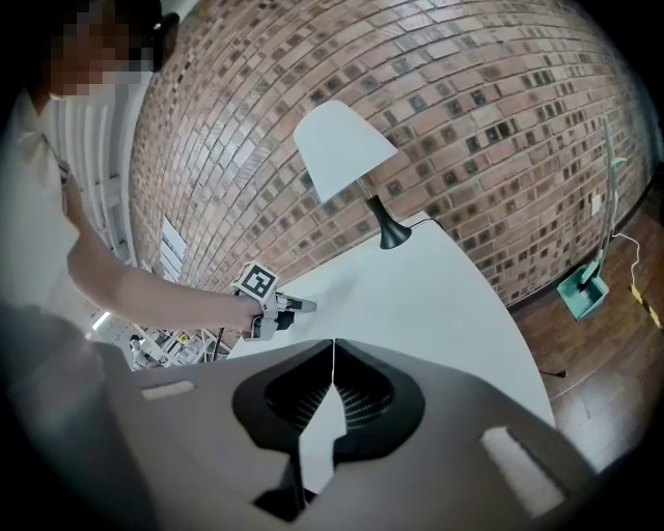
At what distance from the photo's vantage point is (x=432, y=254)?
0.923 ft

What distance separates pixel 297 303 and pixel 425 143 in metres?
0.559

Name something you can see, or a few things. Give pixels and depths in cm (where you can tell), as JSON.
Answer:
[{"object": "brick wall", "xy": [467, 114]}, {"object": "green dustpan", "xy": [582, 283]}, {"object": "table", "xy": [445, 302], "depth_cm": 19.2}]

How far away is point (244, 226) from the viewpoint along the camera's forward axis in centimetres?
65.4

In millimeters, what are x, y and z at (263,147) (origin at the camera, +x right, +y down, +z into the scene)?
(-246, -409, 451)

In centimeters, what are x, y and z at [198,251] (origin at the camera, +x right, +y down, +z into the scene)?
(-88.4, -8.3, 84.8)

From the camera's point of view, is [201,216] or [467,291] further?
[201,216]

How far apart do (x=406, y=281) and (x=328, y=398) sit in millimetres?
235

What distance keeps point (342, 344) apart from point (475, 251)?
25.65 inches

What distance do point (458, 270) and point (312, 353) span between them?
25.2 cm

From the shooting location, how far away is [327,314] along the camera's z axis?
0.357m

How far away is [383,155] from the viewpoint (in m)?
0.251

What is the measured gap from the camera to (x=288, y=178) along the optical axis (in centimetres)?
49.8

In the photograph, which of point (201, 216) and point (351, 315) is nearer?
point (351, 315)

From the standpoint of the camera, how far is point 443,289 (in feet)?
0.684

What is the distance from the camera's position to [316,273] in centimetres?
62.2

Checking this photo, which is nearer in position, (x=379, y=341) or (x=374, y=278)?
(x=379, y=341)

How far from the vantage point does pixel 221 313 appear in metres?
0.256
